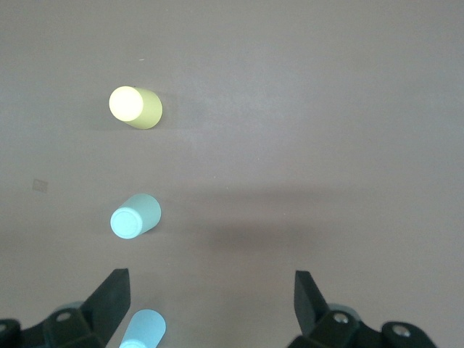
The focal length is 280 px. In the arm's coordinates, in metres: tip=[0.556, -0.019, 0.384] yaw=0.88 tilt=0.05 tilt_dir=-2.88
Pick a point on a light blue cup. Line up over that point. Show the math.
Light blue cup: pixel (139, 214)
Spot straight below the gripper: (234, 188)
Offset right in the image ≈ -0.161 m
Offset up in the image ≈ -0.033 m
Image right, in the arm's axes = (cos(yaw), sin(yaw)) = (cos(0.88), sin(0.88)) = (0.637, 0.771)
Image up, in the arm's axes = (-sin(yaw), cos(yaw)) = (-0.771, 0.637)
Move = offset right · image right + offset up · image up = -0.161 · (0.637, 0.771) + (-0.033) · (-0.771, 0.637) = (-0.077, -0.145) m
New position = tip + move = (0.556, -0.019) + (-0.077, -0.145) = (0.479, -0.164) m
Distance to move = √((-0.077)² + (-0.145)²) = 0.164 m
Lined up already (within 0.02 m)? 0.164 ≥ 0.02, so no
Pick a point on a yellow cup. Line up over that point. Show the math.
Yellow cup: pixel (134, 105)
Spot straight below the gripper: (234, 188)
Offset right in the image ≈ -0.158 m
Offset up in the image ≈ 0.149 m
Image right, in the arm's axes = (cos(yaw), sin(yaw)) = (cos(0.88), sin(0.88)) = (0.637, 0.771)
Image up, in the arm's axes = (-sin(yaw), cos(yaw)) = (-0.771, 0.637)
Move = offset right · image right + offset up · image up = -0.158 · (0.637, 0.771) + 0.149 · (-0.771, 0.637) = (-0.216, -0.027) m
New position = tip + move = (0.556, -0.019) + (-0.216, -0.027) = (0.340, -0.046) m
Distance to move = √((-0.216)² + (-0.027)²) = 0.218 m
Lined up already (within 0.02 m)? 0.218 ≥ 0.02, so no
